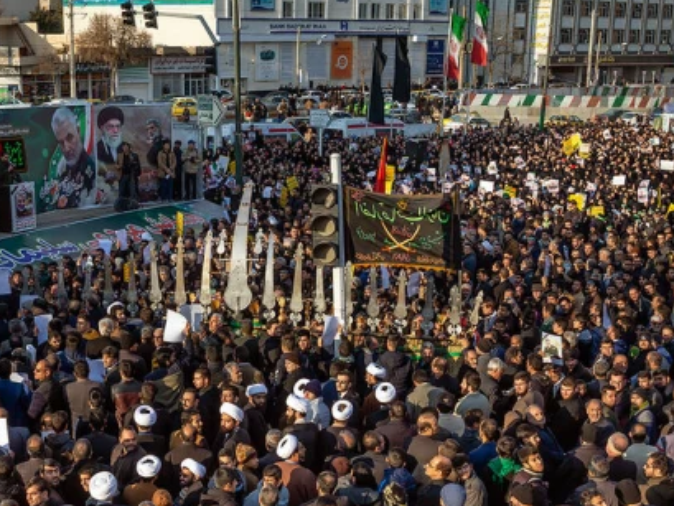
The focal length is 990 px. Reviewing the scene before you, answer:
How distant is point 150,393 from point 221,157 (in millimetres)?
19276

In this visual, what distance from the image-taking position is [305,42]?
7302cm

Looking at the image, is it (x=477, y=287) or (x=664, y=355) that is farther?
(x=477, y=287)

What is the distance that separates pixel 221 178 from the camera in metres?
25.9

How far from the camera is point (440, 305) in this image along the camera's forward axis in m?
15.3

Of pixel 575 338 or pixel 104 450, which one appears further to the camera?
pixel 575 338

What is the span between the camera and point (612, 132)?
35925 mm

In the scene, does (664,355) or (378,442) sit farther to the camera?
(664,355)

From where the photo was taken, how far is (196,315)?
12.3 m

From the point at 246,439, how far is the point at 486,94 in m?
40.4

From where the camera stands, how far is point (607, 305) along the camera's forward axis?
12.9 meters

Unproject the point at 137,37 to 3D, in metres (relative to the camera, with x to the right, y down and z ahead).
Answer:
(-13.08, -14.08, 65.16)

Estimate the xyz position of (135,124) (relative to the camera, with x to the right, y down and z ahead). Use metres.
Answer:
(-4.59, -2.92, 22.55)

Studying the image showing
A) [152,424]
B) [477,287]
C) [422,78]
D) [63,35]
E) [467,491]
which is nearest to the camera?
[467,491]

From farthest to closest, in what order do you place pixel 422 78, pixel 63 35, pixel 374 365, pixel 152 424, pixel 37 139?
pixel 422 78, pixel 63 35, pixel 37 139, pixel 374 365, pixel 152 424

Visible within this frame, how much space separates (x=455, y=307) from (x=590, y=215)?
798cm

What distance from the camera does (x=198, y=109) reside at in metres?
34.5

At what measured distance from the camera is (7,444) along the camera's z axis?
25.0ft

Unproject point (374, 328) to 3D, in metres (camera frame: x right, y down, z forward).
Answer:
(0.49, 1.01, 13.22)

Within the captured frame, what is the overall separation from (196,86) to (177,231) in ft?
159

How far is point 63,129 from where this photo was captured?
2067cm

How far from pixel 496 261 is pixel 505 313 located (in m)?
4.14

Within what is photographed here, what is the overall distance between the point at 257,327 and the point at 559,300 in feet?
12.4
